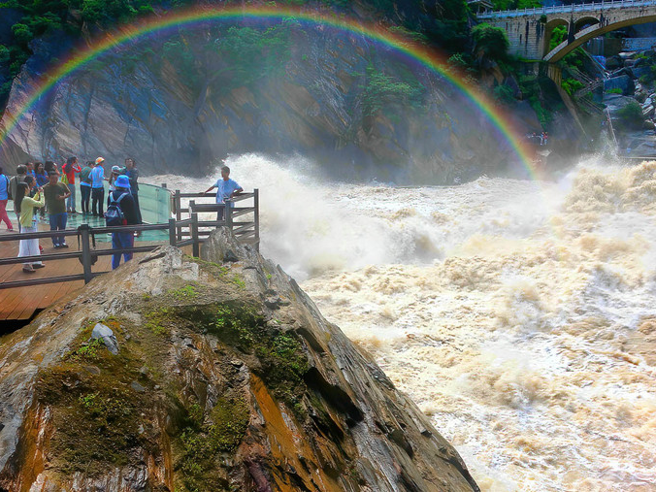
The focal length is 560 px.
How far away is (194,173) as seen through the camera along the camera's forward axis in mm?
35559

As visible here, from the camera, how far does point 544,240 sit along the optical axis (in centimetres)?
1713

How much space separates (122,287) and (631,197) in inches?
691

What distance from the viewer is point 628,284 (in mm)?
13344

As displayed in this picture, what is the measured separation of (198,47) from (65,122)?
994 centimetres

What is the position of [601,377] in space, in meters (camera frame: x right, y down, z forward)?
(4.91, 2.36, 10.12)

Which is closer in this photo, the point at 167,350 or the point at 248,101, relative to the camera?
the point at 167,350

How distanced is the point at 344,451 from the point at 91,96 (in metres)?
34.3

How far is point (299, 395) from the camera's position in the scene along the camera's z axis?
4.69 metres

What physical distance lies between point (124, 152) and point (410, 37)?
66.8 feet

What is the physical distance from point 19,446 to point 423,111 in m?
34.0

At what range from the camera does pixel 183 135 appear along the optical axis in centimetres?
3570

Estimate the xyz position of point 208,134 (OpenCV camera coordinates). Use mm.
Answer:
(-7693, -7150, 35576)

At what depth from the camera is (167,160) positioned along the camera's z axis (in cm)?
3518

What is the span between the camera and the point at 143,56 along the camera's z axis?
117 ft

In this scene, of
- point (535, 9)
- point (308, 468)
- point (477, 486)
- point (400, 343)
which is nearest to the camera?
point (308, 468)

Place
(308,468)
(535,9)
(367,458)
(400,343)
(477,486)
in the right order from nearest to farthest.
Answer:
1. (308,468)
2. (367,458)
3. (477,486)
4. (400,343)
5. (535,9)

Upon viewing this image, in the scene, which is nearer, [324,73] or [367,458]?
[367,458]

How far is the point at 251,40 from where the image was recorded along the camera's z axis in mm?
35008

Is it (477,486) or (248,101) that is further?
(248,101)

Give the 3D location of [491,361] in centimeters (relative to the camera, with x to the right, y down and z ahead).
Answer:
(320, 227, 1100)

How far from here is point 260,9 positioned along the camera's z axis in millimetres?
36796

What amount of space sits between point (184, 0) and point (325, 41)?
972cm
